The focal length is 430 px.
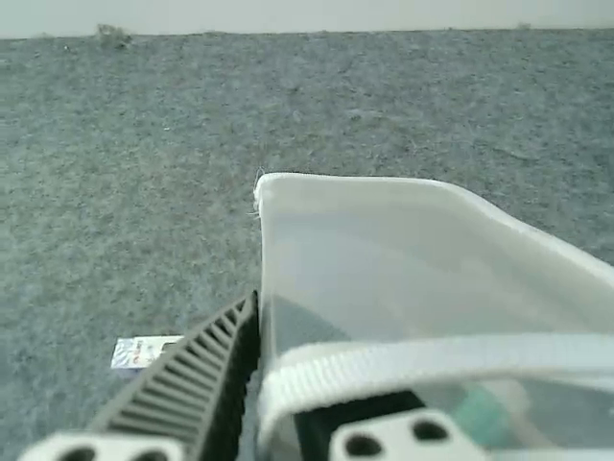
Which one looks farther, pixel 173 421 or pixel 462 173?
pixel 462 173

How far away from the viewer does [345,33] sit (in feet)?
1.46

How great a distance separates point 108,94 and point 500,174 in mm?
337

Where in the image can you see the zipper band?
(432, 361)

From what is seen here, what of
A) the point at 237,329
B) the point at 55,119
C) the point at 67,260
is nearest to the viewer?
the point at 237,329

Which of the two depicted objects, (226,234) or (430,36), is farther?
(430,36)

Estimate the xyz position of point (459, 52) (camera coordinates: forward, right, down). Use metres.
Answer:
(0.413, 0.145, -0.172)

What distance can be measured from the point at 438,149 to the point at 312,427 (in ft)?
0.97

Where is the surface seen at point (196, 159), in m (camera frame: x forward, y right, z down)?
(0.331, -0.084, -0.056)

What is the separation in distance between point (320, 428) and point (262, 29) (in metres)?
0.47

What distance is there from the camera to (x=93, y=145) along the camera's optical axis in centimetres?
34.5

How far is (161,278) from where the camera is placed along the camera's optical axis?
10.48 inches

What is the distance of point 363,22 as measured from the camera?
1.527 ft

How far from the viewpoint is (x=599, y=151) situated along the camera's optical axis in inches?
13.02

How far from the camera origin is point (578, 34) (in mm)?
424

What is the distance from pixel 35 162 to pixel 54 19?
0.766ft

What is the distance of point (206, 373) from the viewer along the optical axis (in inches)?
3.67

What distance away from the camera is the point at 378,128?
1.162 feet
